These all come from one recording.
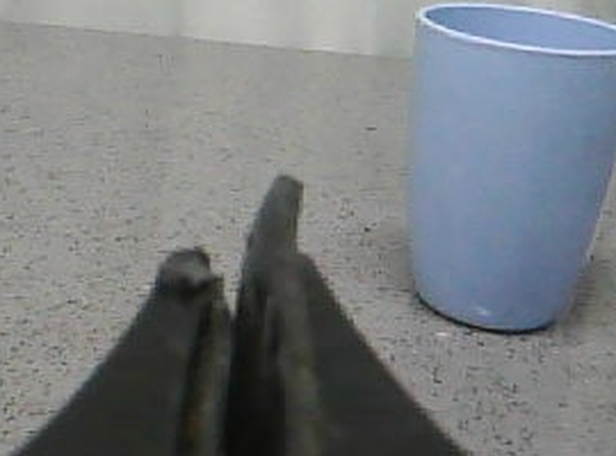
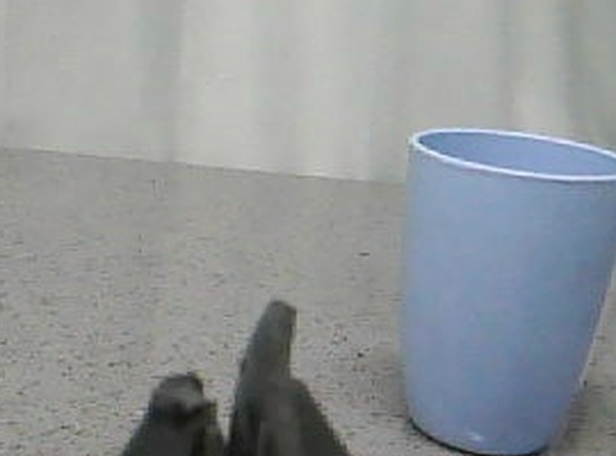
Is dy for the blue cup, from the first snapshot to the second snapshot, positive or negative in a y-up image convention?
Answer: Negative
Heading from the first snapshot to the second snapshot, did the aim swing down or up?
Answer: Up
